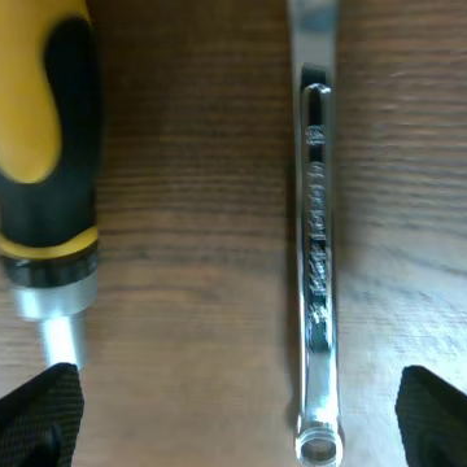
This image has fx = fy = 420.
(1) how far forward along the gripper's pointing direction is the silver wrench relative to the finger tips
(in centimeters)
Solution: 2.3 centimetres.
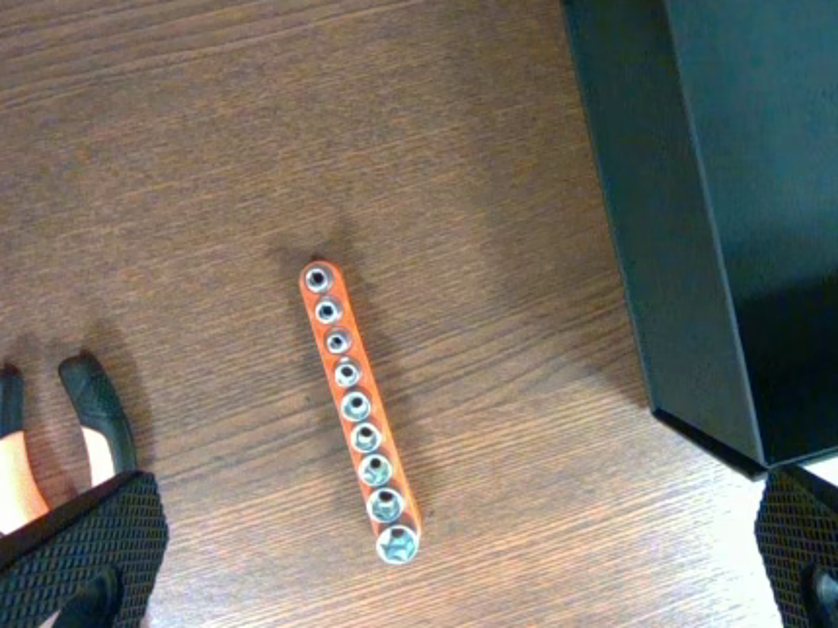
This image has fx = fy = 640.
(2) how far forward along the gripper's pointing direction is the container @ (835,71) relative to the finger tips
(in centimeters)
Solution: 21.4 centimetres.
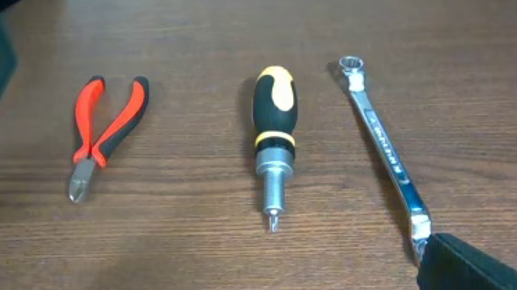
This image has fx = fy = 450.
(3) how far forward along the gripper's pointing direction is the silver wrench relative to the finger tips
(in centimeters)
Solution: 25.9 centimetres.
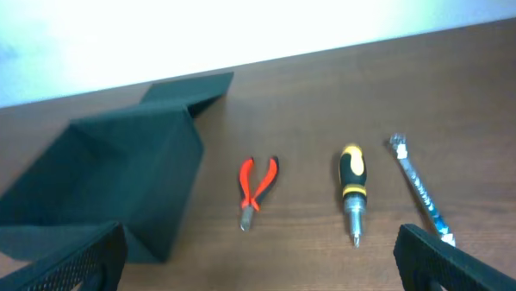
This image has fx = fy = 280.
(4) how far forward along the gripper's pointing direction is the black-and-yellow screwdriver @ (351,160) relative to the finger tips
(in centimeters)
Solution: 21.0 centimetres.
